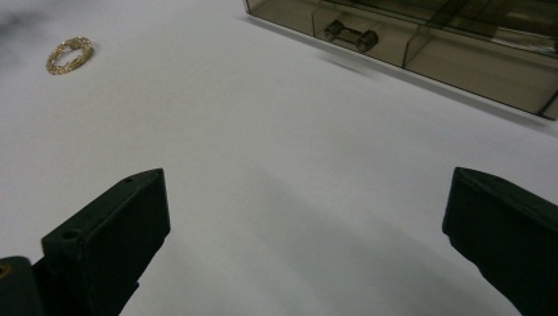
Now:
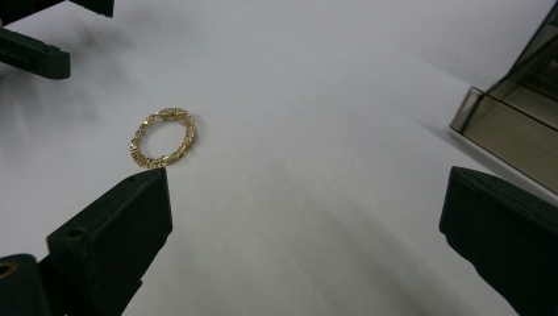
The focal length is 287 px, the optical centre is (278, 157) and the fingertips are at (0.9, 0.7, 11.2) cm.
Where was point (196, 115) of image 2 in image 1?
[93, 41]
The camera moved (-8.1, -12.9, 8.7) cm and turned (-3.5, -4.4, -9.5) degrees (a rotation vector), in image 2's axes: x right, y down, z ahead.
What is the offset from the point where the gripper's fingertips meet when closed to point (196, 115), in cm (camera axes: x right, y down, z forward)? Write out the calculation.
Match in image 1: (93, 41)
Lens distortion: small
With the camera's turn undone = (93, 41) rotated by (3.5, 4.4, 9.5) degrees = (140, -1)
Disparity in y = -1 - 115 = -116 px
Pixels from centre = -1 - 157 = -158 px
Depth = (focal length * move down - pixels from centre * move ahead) / disparity = (287 * (-12.9) - (-158) * 8.7) / (-116) = (-3702.3 - (-1374.6)) / (-116) = -2327.7 / (-116) = 20.1 cm
Right of the camera = (x - centre x) * depth / focal length = (196 - 278) * 20.1 / 287 = -5.7 cm
Down from the camera = (y - centre y) * depth / focal length = (115 - 157) * 20.1 / 287 = -2.9 cm
From the fingertips = (right, down, depth) - fingertips = (-5.7, -2.9, 20.1) - (0.9, 0.7, 11.2) = (-6.6, -3.6, 8.9) cm
Between the fingers? no
